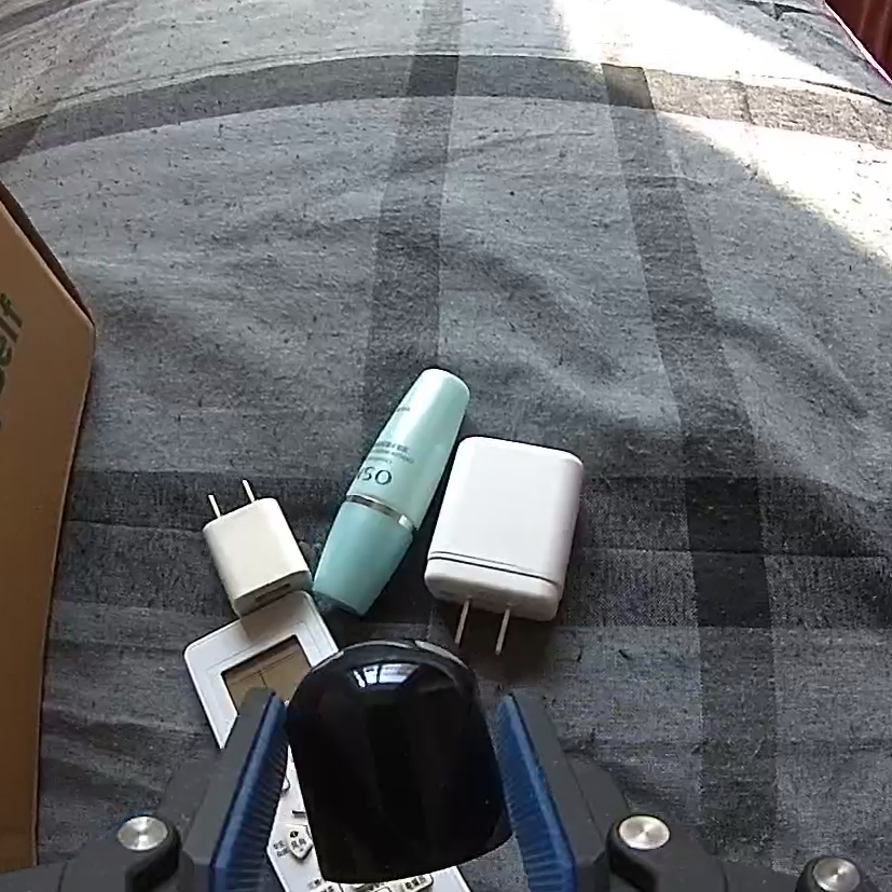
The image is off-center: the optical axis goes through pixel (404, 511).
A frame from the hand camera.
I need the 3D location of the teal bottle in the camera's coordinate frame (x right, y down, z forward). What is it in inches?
(0.0, -0.4, 8.3)

